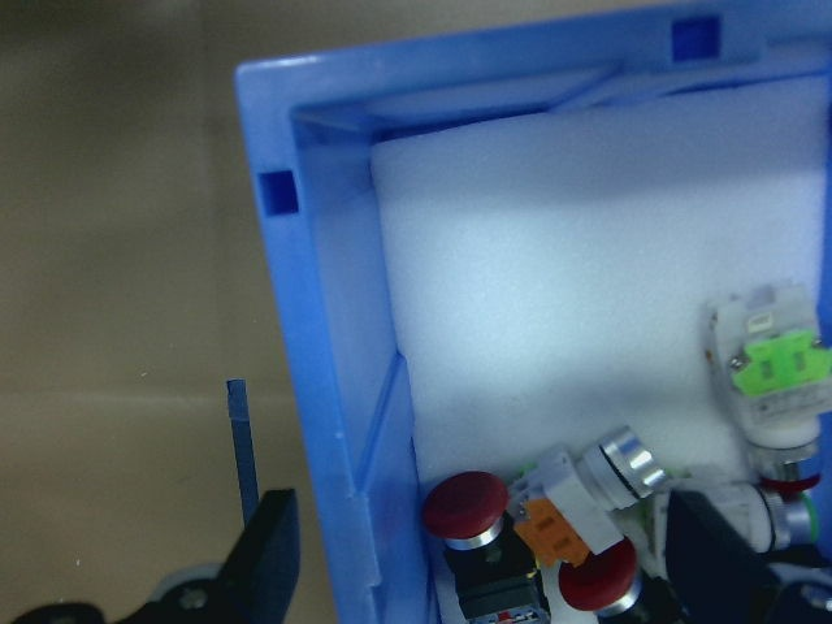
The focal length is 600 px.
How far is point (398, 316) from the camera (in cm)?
26.0
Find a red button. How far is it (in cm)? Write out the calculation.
Location: (469, 501)
Edges: (424, 505), (506, 505)
Apparent size = 506 - 424 = 82 px
True size ~ 3.6 cm
Depth = focal length * true size / apparent size = 600 * 3.6 / 82 = 26.3 cm
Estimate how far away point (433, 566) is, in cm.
28.4
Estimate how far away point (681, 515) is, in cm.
13.1
